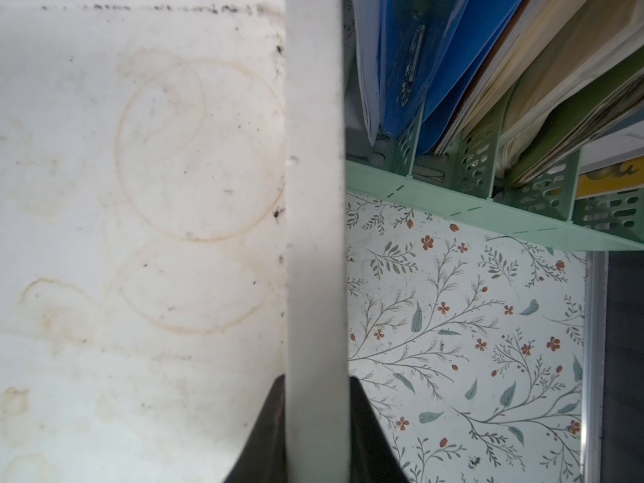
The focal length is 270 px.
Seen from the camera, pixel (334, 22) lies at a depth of 76 millimeters.
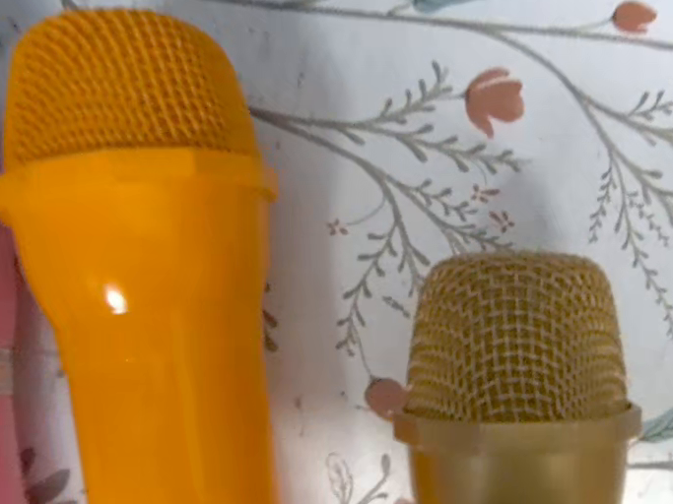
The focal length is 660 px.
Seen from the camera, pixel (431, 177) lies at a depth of 168 millimeters.
